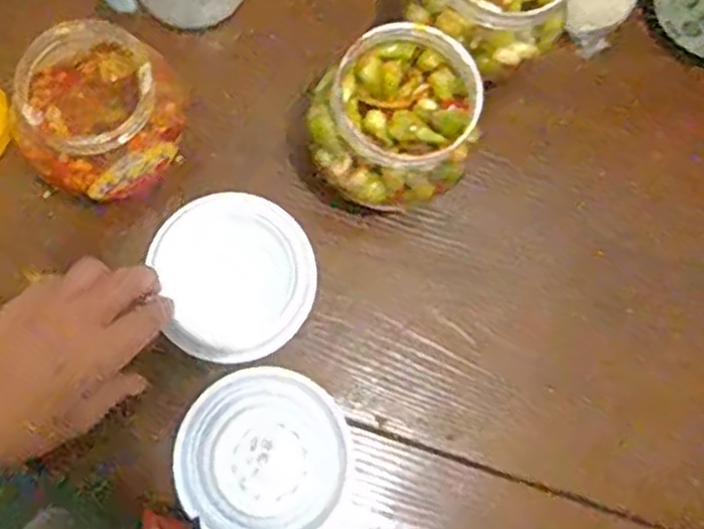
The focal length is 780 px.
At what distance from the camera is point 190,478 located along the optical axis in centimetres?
48.5

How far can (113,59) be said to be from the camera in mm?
470

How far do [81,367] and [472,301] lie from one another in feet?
1.58

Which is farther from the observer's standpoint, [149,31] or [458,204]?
[458,204]

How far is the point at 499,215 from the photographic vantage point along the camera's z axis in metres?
0.81

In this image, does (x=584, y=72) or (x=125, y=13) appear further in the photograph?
(x=584, y=72)

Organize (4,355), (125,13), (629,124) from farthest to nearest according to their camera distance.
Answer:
(629,124)
(125,13)
(4,355)

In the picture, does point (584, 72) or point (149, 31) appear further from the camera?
point (584, 72)

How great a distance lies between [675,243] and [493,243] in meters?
0.17

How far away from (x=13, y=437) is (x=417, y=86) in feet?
1.04

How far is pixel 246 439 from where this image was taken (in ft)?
1.58

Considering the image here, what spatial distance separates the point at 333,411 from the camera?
519 millimetres

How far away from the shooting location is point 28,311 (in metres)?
0.41

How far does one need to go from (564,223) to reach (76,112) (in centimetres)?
50.2

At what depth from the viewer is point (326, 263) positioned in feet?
2.73

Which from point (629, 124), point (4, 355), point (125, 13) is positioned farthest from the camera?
point (629, 124)

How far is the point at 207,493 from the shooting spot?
482 millimetres

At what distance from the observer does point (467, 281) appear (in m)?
0.83

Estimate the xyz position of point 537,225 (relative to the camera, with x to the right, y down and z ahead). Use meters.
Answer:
(0.183, -0.043, 0.800)

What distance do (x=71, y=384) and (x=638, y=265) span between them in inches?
21.08

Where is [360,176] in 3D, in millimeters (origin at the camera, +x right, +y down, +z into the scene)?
(4, -56, 481)

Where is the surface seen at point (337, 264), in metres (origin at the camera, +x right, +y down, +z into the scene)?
(-0.018, -0.003, 0.838)

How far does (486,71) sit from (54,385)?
0.34m
